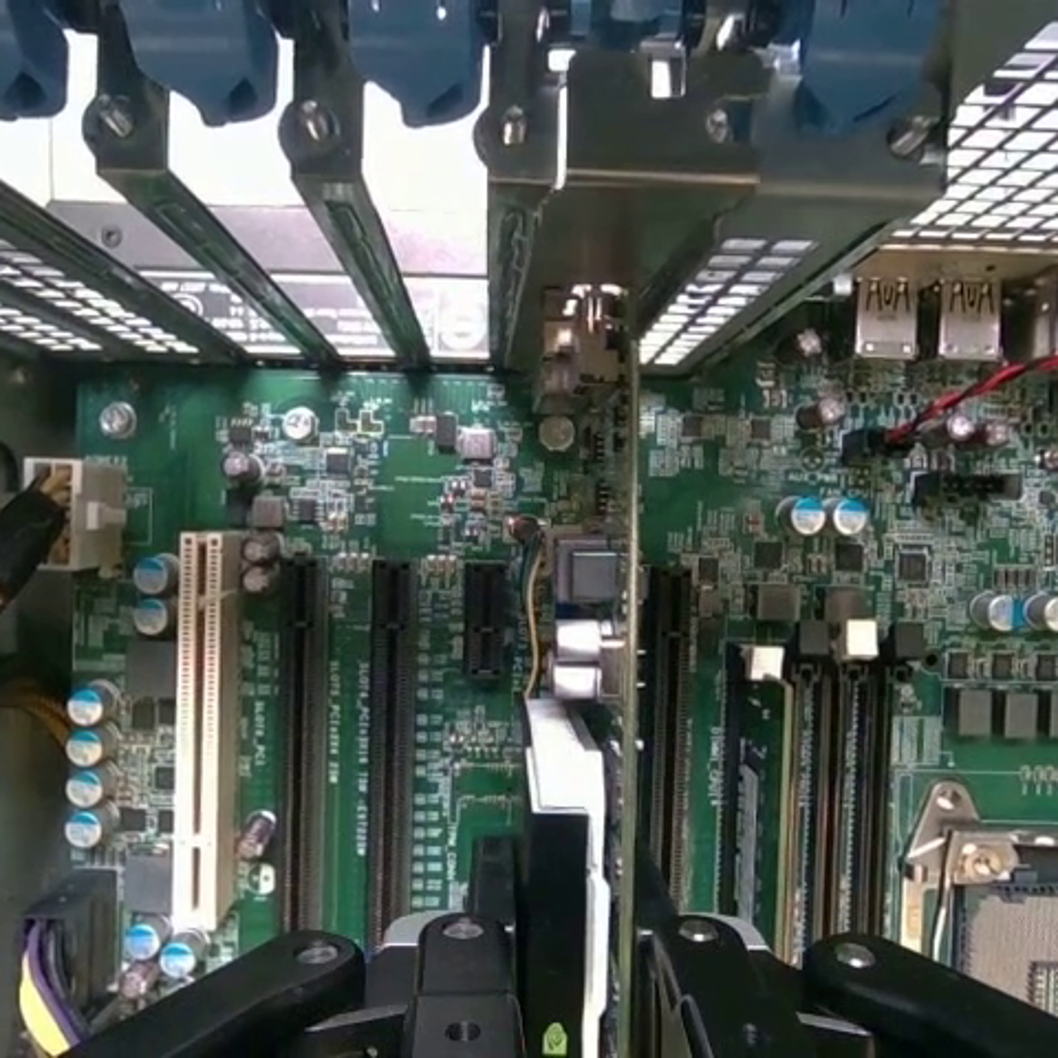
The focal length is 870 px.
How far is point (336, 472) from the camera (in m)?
0.198
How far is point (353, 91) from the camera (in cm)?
8.8
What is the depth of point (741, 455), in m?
0.199
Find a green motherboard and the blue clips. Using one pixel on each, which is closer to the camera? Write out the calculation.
Green motherboard: at (430, 441), depth ≈ 19.9 cm
Blue clips: at (210, 58), depth ≈ 7.8 cm
Comparison: 7.8 < 19.9
Closer: blue clips
